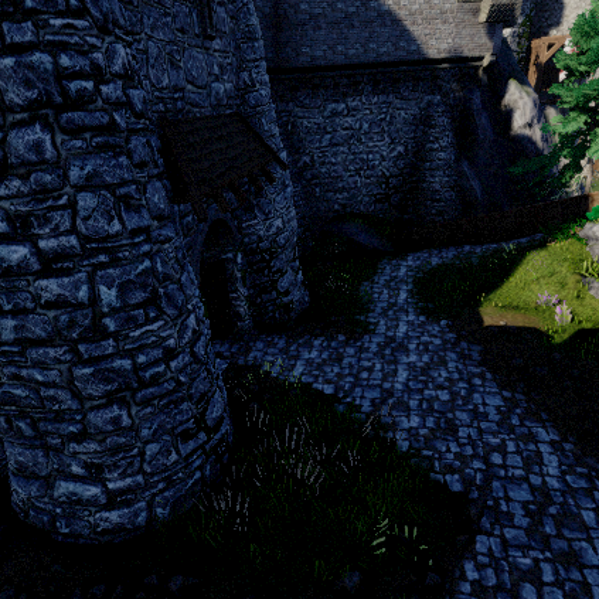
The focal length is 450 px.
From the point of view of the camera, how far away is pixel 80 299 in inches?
249

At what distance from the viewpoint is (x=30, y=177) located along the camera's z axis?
597cm

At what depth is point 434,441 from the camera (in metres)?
9.55

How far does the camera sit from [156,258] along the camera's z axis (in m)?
6.90

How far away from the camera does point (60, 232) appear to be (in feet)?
20.3

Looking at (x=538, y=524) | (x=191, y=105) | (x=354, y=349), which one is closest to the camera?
(x=538, y=524)

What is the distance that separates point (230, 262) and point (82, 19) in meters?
7.94

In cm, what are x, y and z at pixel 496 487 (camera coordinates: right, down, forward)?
(361, 350, 840)

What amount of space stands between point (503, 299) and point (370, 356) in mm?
6034

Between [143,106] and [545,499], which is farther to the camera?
[545,499]

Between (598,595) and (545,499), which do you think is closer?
(598,595)

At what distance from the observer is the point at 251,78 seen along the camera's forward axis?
44.0ft

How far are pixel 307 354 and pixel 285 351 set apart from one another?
2.33ft

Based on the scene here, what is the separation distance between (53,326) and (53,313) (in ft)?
0.64

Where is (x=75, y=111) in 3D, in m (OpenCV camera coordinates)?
(-3.01, -2.50, 6.05)

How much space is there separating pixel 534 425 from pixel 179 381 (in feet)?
24.7

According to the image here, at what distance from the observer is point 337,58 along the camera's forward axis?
66.7 feet

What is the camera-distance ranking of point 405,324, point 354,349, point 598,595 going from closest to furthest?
point 598,595
point 354,349
point 405,324

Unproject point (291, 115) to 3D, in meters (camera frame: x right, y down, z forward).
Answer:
(-0.46, -8.23, 20.98)

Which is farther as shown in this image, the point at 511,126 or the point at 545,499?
the point at 511,126

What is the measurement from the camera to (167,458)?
7770mm

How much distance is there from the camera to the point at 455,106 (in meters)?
23.5

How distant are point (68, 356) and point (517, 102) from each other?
24899 millimetres
